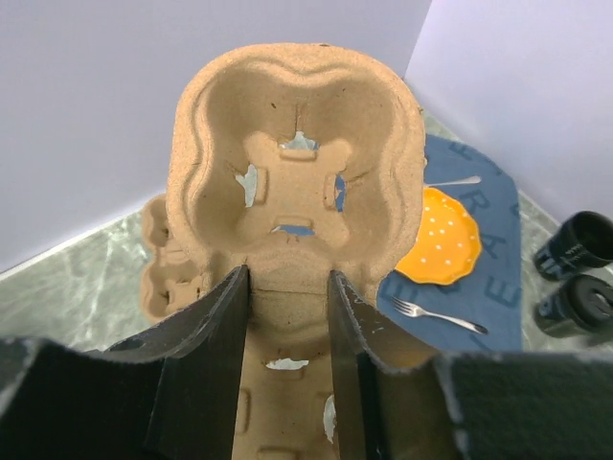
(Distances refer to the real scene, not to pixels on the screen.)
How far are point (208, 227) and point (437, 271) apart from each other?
54.7cm

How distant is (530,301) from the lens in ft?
2.082

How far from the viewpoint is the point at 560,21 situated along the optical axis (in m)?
0.584

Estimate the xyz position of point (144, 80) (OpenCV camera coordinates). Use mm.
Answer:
(-210, -197, 484)

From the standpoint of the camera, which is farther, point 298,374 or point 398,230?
point 298,374

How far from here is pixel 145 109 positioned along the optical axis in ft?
1.698

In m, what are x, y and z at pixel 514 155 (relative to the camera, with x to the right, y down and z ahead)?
(0.432, -0.158, 0.766)

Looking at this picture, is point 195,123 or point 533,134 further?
point 533,134

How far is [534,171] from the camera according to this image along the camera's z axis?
74.9cm

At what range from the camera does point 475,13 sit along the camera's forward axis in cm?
68.1

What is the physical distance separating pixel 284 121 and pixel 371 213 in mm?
64

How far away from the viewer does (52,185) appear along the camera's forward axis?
51.6 centimetres

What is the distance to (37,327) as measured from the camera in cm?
54.1

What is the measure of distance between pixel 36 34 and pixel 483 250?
70.1 cm

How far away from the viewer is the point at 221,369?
0.093m

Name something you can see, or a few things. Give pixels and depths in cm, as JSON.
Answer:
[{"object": "spoon", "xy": [455, 180], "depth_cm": 74.6}, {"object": "blue lettered mat", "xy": [498, 206], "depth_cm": 72.6}, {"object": "fork", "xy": [439, 315], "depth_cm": 59.8}, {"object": "marble counter", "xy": [86, 278], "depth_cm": 58.3}]

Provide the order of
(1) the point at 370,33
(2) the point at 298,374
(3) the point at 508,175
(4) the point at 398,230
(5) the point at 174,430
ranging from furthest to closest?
1. (3) the point at 508,175
2. (1) the point at 370,33
3. (2) the point at 298,374
4. (4) the point at 398,230
5. (5) the point at 174,430

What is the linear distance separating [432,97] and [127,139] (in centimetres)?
65.6
